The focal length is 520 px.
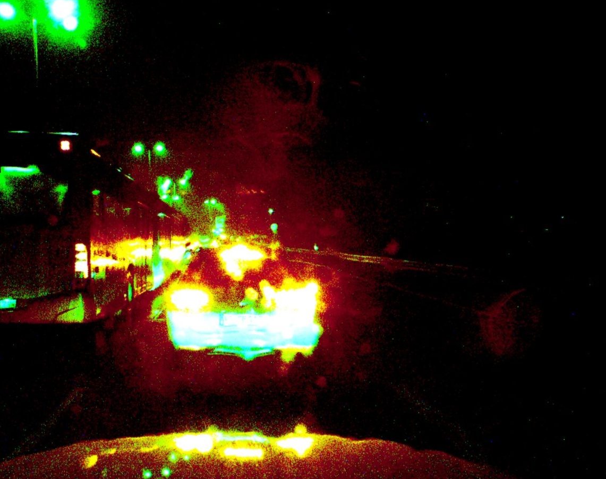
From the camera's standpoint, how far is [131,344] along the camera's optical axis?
7308 millimetres

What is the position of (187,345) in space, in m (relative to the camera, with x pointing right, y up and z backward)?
(-1.17, -1.08, -5.18)

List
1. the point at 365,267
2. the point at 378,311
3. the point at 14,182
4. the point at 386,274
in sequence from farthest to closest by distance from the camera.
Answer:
1. the point at 365,267
2. the point at 386,274
3. the point at 378,311
4. the point at 14,182

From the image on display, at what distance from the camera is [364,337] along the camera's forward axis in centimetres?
818

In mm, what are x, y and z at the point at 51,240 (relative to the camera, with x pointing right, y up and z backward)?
(-3415, -21, -6633)

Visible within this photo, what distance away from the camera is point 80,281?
6.74 metres

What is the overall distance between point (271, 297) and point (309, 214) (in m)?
57.5

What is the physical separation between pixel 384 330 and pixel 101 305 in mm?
4558

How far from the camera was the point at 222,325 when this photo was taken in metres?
5.48

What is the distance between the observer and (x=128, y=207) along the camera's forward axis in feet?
32.2

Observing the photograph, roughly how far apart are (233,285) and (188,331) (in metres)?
0.67

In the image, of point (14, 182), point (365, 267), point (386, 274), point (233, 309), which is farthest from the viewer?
point (365, 267)

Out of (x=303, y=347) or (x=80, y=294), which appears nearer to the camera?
(x=303, y=347)

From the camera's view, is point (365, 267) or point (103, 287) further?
point (365, 267)

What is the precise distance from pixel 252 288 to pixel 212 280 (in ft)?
1.53

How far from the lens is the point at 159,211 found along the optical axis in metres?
14.8

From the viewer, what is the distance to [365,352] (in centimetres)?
705

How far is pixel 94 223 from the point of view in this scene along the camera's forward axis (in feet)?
22.8

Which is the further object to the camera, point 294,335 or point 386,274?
point 386,274

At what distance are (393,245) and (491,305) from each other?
19325 mm

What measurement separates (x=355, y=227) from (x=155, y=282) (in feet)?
86.3

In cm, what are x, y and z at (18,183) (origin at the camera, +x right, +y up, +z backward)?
(-386, 76, -654)

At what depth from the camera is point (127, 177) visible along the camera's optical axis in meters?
9.55
